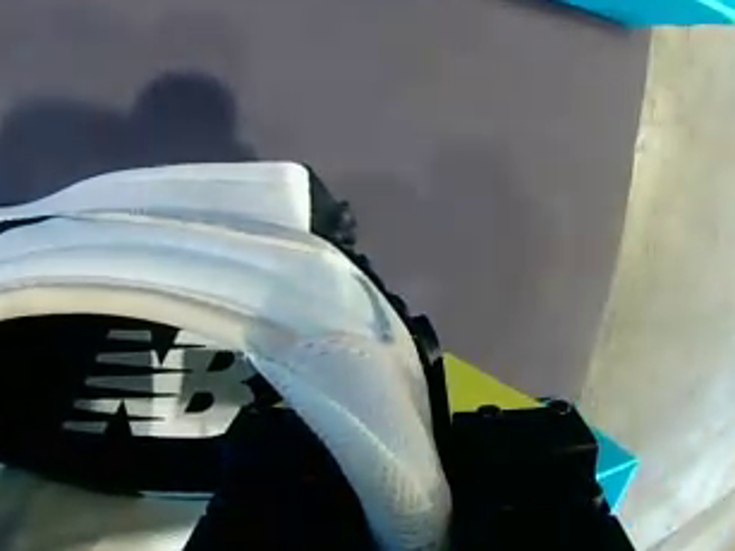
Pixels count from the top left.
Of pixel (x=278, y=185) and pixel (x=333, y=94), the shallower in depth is pixel (x=278, y=185).
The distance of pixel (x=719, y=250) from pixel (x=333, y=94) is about 7 ft.
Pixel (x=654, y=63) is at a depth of 5 ft.
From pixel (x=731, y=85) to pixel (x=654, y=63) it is 2 ft.
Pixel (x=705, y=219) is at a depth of 6 ft.
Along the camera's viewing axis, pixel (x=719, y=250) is 6 ft out.
